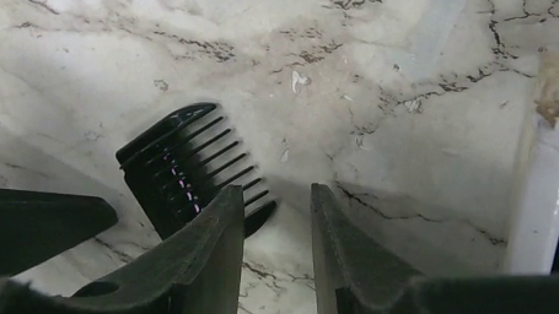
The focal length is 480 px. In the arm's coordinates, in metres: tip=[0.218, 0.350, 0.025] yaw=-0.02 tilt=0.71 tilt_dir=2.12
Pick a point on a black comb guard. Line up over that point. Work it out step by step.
Black comb guard: at (187, 157)
Where the gripper would land: (291, 183)
Gap right in the image ~ -0.039 m
Gap up in the image ~ 0.004 m
Image right, in the arm's axes = (cos(yaw), sin(yaw)) = (cos(-0.02), sin(-0.02)) = (1.000, -0.020)
Image up, in the arm's axes = (-sin(yaw), cos(yaw)) = (0.020, 1.000)
Move = gap right * image right + gap up * image up = -0.039 * (1.000, -0.020) + 0.004 * (0.020, 1.000) = (-0.039, 0.005) m
Goal = tip + move = (0.218, 0.350) + (-0.039, 0.005) = (0.179, 0.355) m
Distance to move = sqrt((-0.039)**2 + 0.005**2) = 0.039 m
Already lined up (within 0.02 m)? 0.039 >= 0.02, so no
